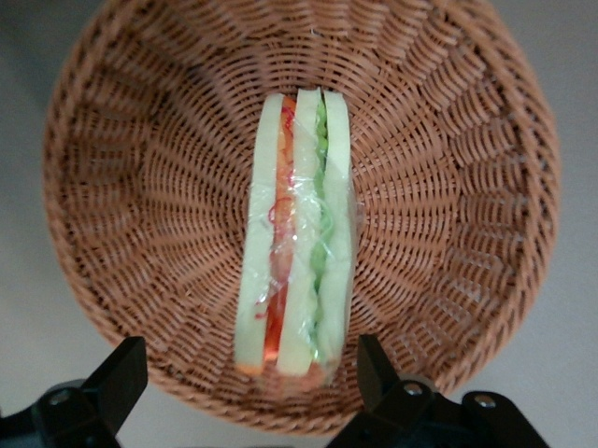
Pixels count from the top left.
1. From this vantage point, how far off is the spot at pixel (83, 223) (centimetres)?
23.2 centimeters
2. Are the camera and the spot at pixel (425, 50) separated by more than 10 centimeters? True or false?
true
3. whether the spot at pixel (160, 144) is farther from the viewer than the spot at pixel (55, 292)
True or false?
false
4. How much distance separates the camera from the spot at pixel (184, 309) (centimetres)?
27.2 centimeters
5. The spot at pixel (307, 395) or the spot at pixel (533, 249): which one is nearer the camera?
the spot at pixel (533, 249)
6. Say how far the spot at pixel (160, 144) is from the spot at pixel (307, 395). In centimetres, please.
20.2 centimeters
